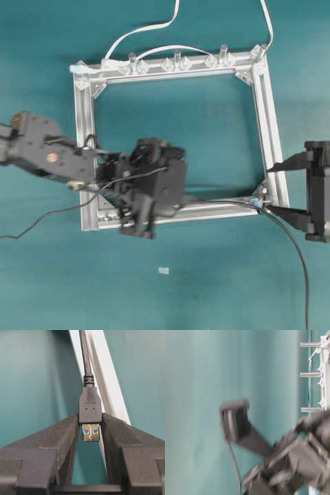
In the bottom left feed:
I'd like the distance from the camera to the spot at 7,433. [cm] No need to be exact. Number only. 22
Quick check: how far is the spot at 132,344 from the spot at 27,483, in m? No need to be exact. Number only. 0.20
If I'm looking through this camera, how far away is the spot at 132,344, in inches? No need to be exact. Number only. 9
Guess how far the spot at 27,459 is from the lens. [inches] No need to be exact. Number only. 3
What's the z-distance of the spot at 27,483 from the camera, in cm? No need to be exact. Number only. 6
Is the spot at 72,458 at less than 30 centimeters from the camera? yes
